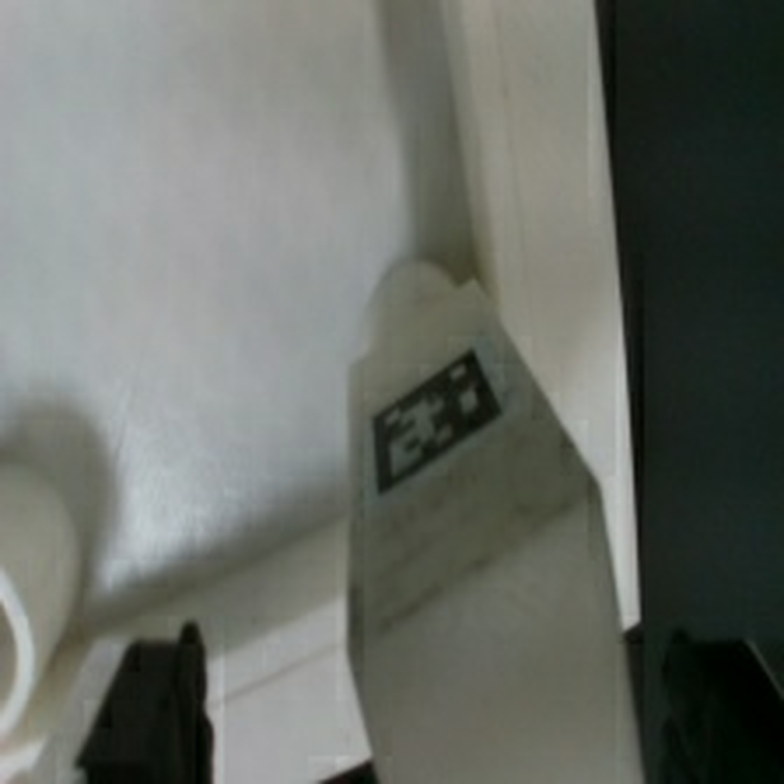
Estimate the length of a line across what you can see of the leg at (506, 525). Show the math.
Real size ≈ 3.3 cm
Opposite edges: (353, 547), (599, 512)
Size in pixels = √((599 - 353)² + (547 - 512)²) = 248 px
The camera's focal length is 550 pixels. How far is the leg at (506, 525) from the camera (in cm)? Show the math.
Depth = focal length · real size / size in pixels = 550 · 3.3 / 248 = 7.3 cm
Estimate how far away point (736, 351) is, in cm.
16.2
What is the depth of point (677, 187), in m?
0.152
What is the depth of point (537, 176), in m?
0.120
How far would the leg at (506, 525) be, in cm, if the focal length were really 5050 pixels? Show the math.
Depth = focal length · real size / size in pixels = 5050 · 3.3 / 248 = 67.2 cm
